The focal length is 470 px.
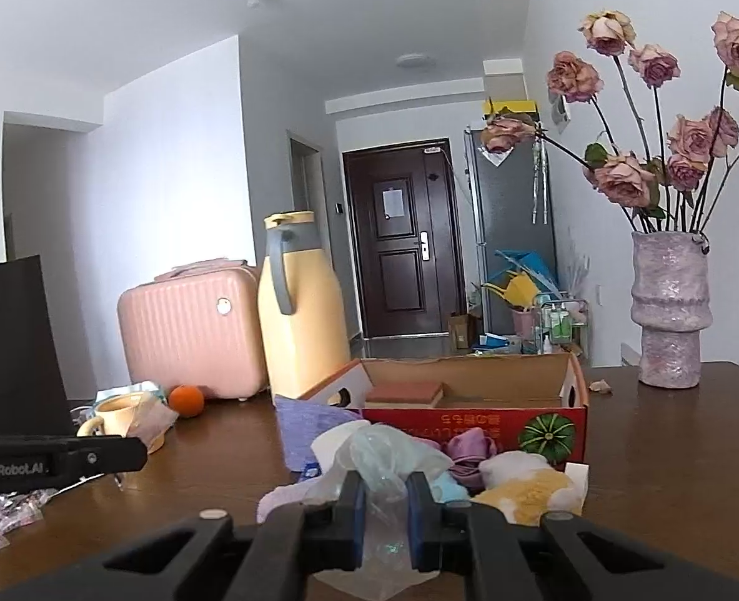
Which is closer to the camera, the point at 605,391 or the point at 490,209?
the point at 605,391

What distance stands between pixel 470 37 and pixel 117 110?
9.488ft

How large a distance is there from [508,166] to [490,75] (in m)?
1.142

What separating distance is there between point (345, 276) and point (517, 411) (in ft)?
15.072

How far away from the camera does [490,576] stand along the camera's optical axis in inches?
2.59

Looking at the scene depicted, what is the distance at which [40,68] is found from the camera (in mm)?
2430

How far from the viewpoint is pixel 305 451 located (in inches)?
18.50

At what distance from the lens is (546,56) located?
2.395m

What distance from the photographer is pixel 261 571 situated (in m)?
0.068

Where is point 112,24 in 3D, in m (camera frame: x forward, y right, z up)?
(2.271, -1.637, 1.851)

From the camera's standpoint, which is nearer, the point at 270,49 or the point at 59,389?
the point at 59,389

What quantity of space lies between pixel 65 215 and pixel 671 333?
431.8cm

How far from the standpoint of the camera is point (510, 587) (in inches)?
2.43

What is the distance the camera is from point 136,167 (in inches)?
126.15

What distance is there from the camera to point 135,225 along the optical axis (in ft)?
10.703

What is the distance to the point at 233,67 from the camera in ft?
9.640

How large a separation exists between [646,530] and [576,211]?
2261 millimetres

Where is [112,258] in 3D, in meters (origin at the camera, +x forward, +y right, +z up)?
(3.355, -2.066, 0.402)

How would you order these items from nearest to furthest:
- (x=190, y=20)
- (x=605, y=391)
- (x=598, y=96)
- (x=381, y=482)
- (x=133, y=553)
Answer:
(x=133, y=553) → (x=381, y=482) → (x=605, y=391) → (x=598, y=96) → (x=190, y=20)

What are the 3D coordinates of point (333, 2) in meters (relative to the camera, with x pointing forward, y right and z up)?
(2.660, -0.250, 2.024)

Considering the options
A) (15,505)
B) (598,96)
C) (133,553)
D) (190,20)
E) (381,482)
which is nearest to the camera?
(133,553)

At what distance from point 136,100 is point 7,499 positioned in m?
3.596

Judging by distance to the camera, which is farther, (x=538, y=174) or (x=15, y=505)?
(x=538, y=174)
